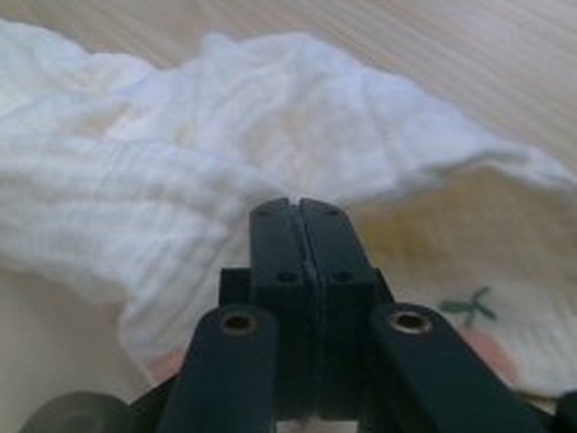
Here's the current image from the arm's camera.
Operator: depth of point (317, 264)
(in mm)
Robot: around 83 millimeters
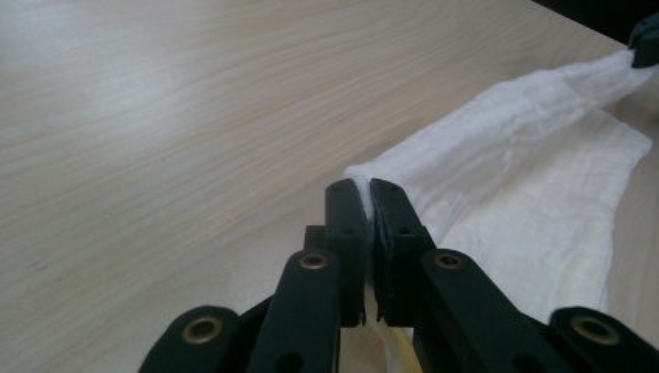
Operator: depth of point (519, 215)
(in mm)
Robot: around 178 millimeters
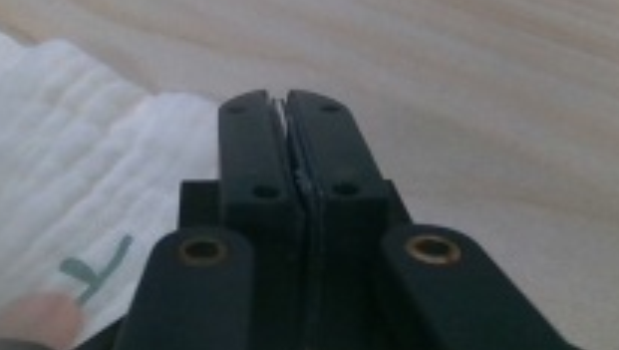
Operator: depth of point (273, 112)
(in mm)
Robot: around 98 millimeters
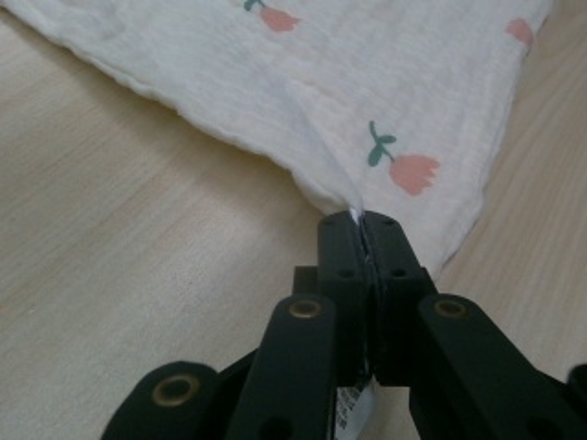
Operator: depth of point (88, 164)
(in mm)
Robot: around 114 millimeters
